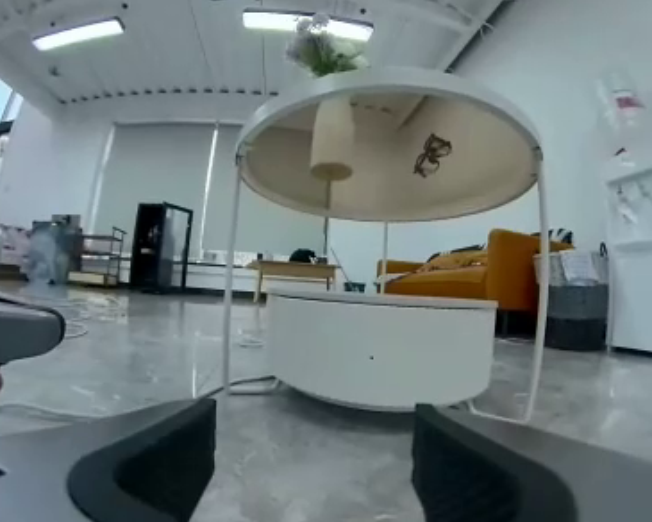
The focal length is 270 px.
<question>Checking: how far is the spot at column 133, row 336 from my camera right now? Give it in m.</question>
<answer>0.762m.</answer>
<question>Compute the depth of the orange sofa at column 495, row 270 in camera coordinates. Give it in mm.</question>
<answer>1223mm.</answer>
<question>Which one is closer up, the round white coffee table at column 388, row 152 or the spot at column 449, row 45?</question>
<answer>The round white coffee table at column 388, row 152.</answer>
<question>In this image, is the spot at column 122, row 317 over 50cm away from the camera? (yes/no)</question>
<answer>Yes.</answer>
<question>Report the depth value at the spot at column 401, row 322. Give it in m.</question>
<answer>0.330m.</answer>
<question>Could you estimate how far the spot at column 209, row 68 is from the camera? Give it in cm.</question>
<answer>297.1cm.</answer>
